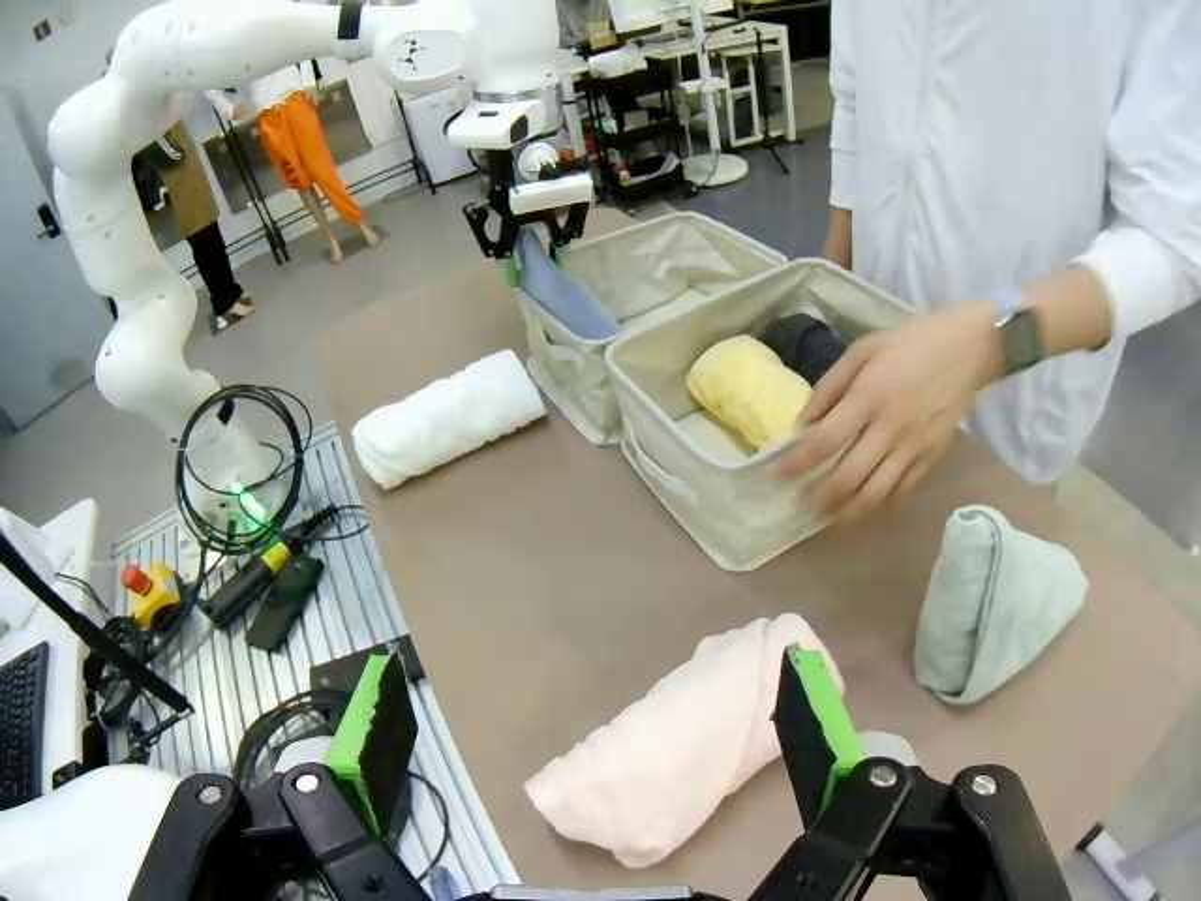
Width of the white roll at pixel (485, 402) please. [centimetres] 8.7
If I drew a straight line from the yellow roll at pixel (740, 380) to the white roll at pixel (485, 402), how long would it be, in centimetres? 27.9
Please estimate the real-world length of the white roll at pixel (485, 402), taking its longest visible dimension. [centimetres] 21.0
